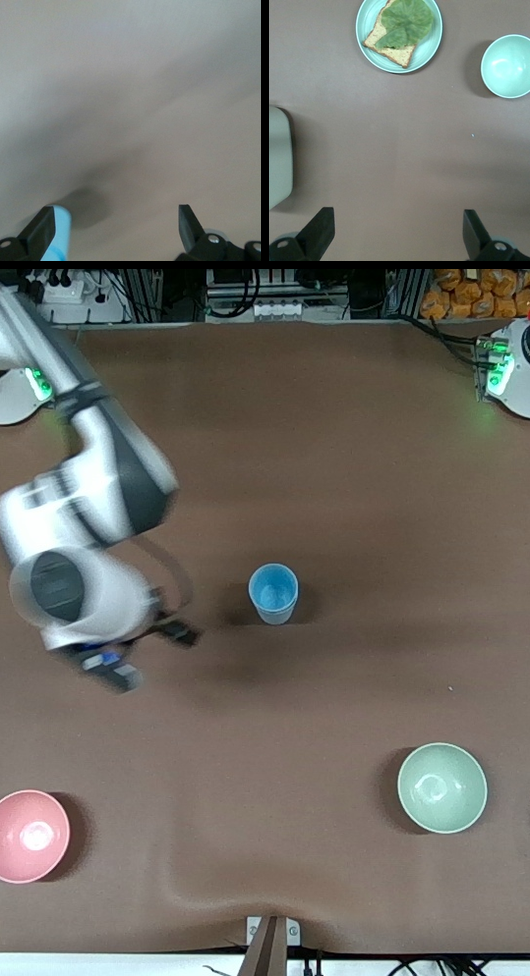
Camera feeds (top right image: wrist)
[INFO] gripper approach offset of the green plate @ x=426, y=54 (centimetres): 38.0
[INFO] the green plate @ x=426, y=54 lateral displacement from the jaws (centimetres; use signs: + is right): 4.1
